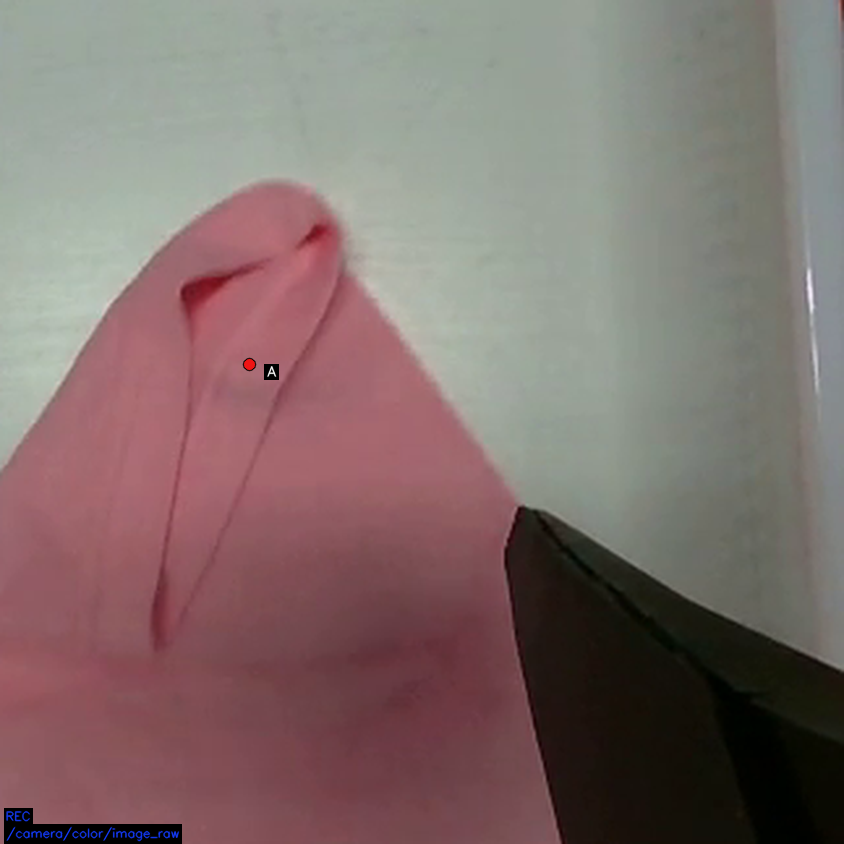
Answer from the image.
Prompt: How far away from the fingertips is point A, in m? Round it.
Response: 0.17 metres.

